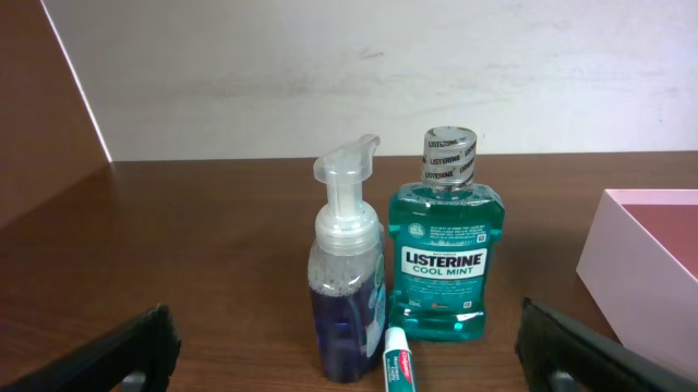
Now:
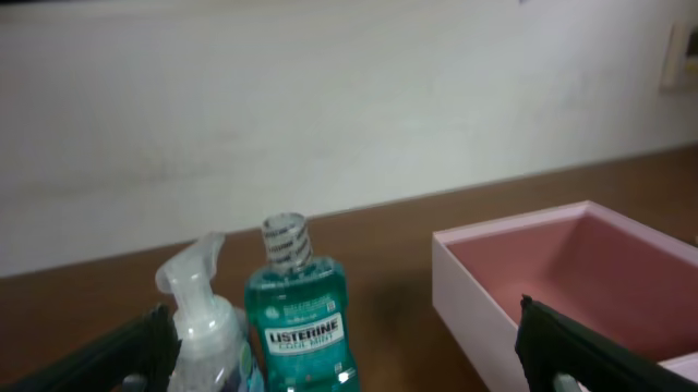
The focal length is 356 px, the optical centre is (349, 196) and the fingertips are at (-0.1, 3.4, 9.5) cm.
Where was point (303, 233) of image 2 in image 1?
[472, 151]
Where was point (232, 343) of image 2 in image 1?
[373, 250]
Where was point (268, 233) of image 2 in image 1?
[434, 143]
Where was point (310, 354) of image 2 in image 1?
[443, 283]
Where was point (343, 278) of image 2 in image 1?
[502, 211]
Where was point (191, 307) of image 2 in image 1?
[341, 204]
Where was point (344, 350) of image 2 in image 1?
[479, 289]
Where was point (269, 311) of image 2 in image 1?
[414, 229]
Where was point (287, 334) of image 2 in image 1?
[425, 257]
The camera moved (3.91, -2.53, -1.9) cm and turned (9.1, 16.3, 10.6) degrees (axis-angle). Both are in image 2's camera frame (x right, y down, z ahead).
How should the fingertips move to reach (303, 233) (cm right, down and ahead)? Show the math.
Same point in image 1: (472, 151)
Lens distortion: small
Without the rotation = (472, 151) rotated by (-9.1, -16.3, -10.6) degrees = (361, 197)
Shift in x = 361 − 303 = 58 px
Pixels from centre = 361 − 349 = 12 px
Depth = (focal length × move right − pixels from centre × move ahead) / shift = (356 × 3.91 − 12 × (-1.9)) / 58 = (1391.96 − (-22.8)) / 58 = 1414.76 / 58 = 24.4 cm
Right of the camera = (x − centre x) × depth / focal length = (303 − 349) × 24.4 / 356 = -3.2 cm
Down from the camera = (y − centre y) × depth / focal length = (233 − 196) × 24.4 / 356 = 2.5 cm
Offset = (right, down, depth) − fingertips = (-3.2, 2.5, 24.4) − (-0.1, 3.4, 9.5) = (-3.1, -0.9, 14.9) cm
Would closing now pinch that exact spot? no
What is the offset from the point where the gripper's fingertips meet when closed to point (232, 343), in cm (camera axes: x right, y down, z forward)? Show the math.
Same point in image 1: (373, 250)
Lens distortion: small
Without the rotation = (373, 250) rotated by (-9.1, -16.3, -10.6) degrees = (286, 315)
Shift in x = 286 − 232 = 54 px
Pixels from centre = 286 − 349 = -63 px
Depth = (focal length × move right − pixels from centre × move ahead) / shift = (356 × 3.91 − (-63) × (-1.9)) / 54 = (1391.96 − 119.7) / 54 = 1272.26 / 54 = 23.6 cm
Right of the camera = (x − centre x) × depth / focal length = (232 − 349) × 23.6 / 356 = -7.8 cm
Down from the camera = (y − centre y) × depth / focal length = (343 − 196) × 23.6 / 356 = 9.7 cm
Offset = (right, down, depth) − fingertips = (-7.8, 9.7, 23.6) − (-0.1, 3.4, 9.5) = (-7.7, 6.3, 14.1) cm
Would closing now pinch that exact spot? no
